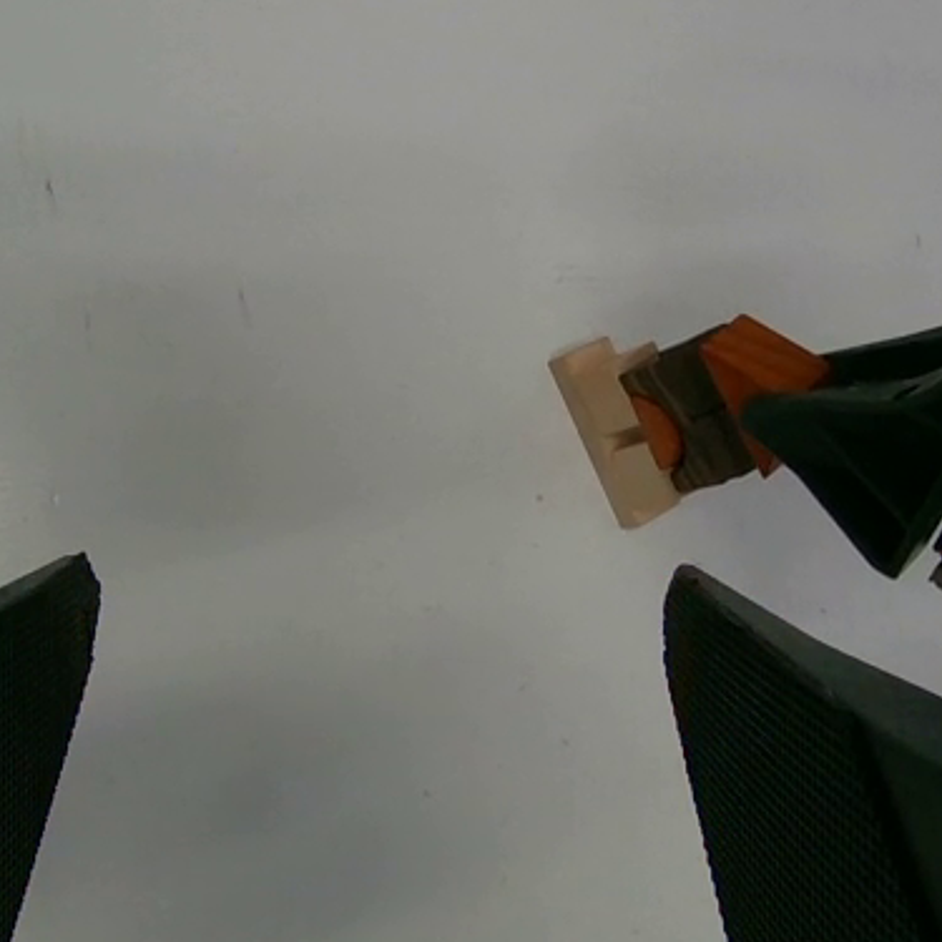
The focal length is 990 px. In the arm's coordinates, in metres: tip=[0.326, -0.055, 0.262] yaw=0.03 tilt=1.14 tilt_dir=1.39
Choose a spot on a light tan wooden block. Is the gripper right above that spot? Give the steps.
Light tan wooden block: at (636, 486)
Spot straight below the gripper: (130, 635)
Error right in the picture ≈ 0.222 m
Error up in the picture ≈ 0.073 m
Picture right, in the arm's axes = (cos(yaw), sin(yaw)) = (cos(0.03), sin(0.03)) = (1.000, 0.030)
Picture up, in the arm's axes = (-sin(yaw), cos(yaw)) = (-0.030, 1.000)
Move = error right * picture right + error up * picture up = 0.222 * (1.000, 0.030) + 0.073 * (-0.030, 1.000) = (0.220, 0.080) m
Target = tip + move = (0.326, -0.055) + (0.220, 0.080) = (0.546, 0.025) m
Distance to move = sqrt(0.220^2 + 0.080^2) = 0.234 m
Lined up (within 0.02 m)? 0.234 >= 0.02, so no
